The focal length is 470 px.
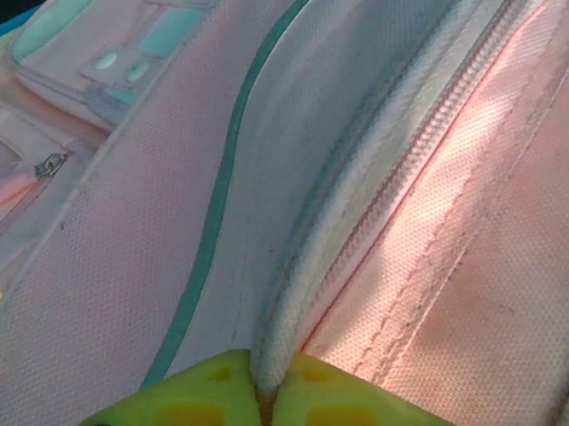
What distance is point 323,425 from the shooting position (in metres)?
0.07

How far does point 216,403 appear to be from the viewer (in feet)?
0.23

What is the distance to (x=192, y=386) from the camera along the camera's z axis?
75 millimetres

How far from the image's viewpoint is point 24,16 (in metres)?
0.37

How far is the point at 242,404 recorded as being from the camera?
6.9 cm

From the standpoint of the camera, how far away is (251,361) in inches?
3.24

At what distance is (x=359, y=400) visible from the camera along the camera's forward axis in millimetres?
72

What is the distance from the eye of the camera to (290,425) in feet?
0.21

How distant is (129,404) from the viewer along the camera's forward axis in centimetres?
6.8
